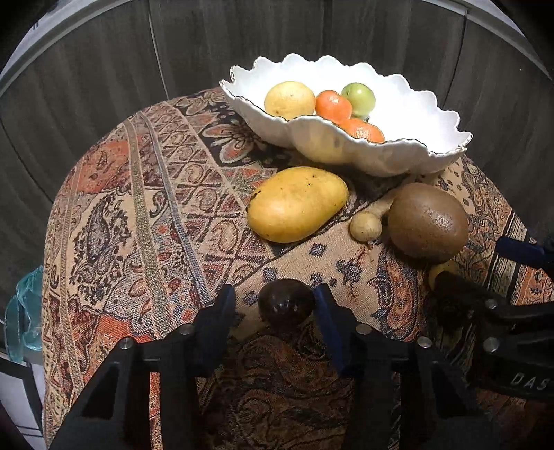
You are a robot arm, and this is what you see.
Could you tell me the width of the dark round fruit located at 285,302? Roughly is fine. 1 inch
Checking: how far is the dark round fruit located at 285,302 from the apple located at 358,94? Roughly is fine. Around 10 inches, point to point.
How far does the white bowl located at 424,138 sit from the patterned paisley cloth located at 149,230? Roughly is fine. It's about 12 inches.
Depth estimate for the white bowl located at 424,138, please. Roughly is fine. It's 8 inches away.
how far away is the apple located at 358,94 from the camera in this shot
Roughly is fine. About 8 inches from the camera.
